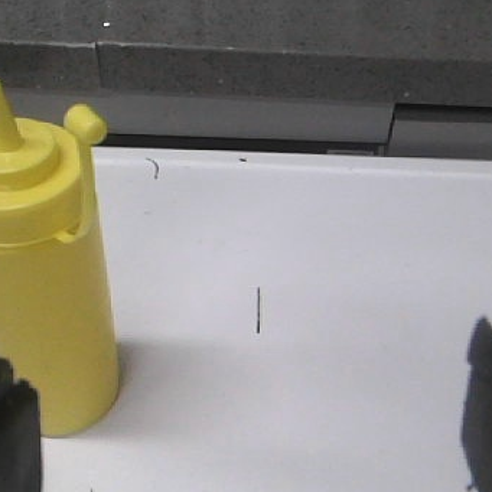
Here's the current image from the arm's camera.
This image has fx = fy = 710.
(1) Determine the axial distance between the fingertips and the seasoning at [33, 277]. Measure in inches. Answer in JSON.
Solution: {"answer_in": 6.6}
(2) Would you say the seasoning at [33, 277] is left or right of the gripper? Answer in JSON.
Solution: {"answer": "left"}
